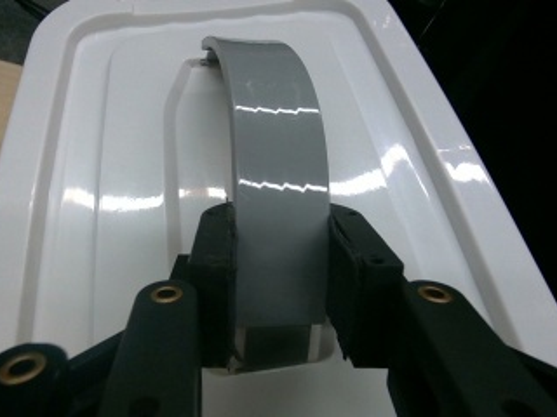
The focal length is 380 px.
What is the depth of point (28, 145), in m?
0.171
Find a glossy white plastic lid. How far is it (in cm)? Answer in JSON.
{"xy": [93, 198], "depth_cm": 16.8}
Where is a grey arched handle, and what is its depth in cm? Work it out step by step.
Position in the image: (277, 157)
Edge pixels: (233, 204), (327, 194)
Size in pixels = √((327 − 233)² + (204 − 194)²) = 95 px
True size ≈ 2.3 cm
Depth = focal length × true size ÷ size in pixels = 380 × 2.3 ÷ 95 = 9.2 cm
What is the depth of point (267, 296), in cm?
8.9
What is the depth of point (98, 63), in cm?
20.9
